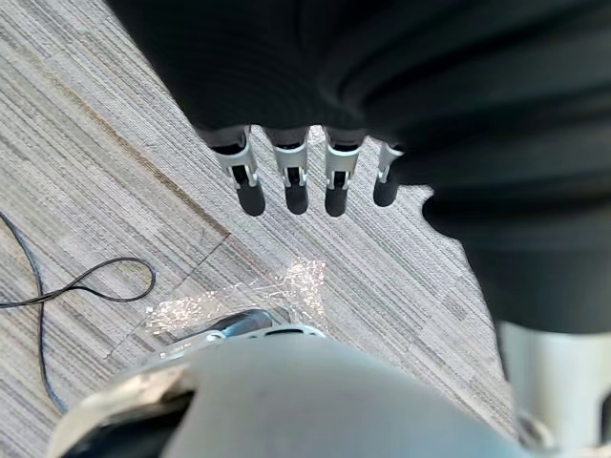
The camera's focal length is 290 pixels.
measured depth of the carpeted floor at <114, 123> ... 50.9 centimetres
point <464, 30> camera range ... 4.6 centimetres
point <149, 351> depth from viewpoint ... 50.5 centimetres
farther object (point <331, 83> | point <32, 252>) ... point <32, 252>
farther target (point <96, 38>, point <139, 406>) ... point <96, 38>
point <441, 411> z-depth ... 9.5 centimetres
